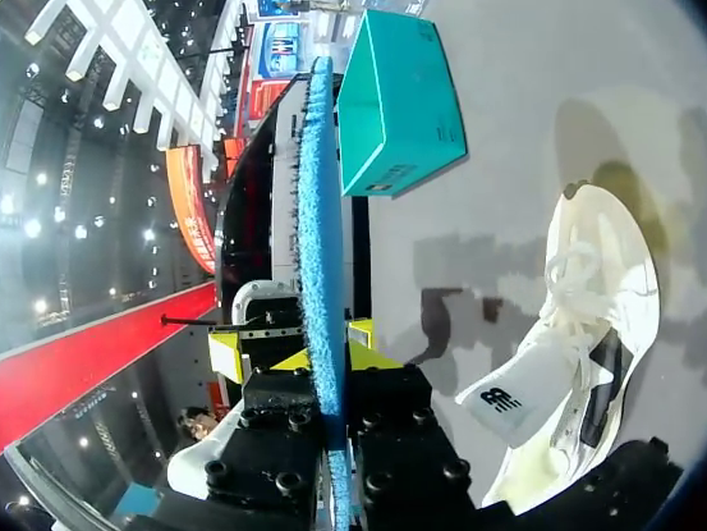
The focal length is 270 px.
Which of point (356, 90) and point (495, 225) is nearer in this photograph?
point (495, 225)

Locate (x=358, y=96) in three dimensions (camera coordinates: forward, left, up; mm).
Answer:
(636, -20, 457)

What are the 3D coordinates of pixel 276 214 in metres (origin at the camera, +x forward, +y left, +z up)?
(2.518, 0.741, 0.492)

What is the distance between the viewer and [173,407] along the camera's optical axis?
549.7 centimetres

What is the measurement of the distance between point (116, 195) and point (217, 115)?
3.485 meters

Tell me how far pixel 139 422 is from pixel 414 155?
7733 mm

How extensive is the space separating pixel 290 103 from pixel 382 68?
2.683 meters

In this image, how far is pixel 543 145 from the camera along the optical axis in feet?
0.729

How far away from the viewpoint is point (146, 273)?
5.089 metres

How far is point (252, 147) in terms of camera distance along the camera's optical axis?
96.73 inches

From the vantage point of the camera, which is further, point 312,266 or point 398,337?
point 398,337

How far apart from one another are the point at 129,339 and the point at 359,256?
5.581m

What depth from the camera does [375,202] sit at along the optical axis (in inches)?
34.78

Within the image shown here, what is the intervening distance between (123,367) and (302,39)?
9.183m

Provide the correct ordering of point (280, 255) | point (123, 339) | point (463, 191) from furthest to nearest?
point (123, 339) > point (280, 255) > point (463, 191)

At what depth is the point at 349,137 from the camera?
2.199 ft

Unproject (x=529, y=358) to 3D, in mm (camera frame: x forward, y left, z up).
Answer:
(137, -111, -61)

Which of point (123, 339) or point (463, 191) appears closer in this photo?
point (463, 191)

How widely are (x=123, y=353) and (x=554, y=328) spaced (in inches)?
265.81

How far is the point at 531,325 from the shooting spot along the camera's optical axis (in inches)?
10.58

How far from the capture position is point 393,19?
0.332m

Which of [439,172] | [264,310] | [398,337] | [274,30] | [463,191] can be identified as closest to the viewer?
[264,310]

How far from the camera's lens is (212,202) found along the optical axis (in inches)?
224.83
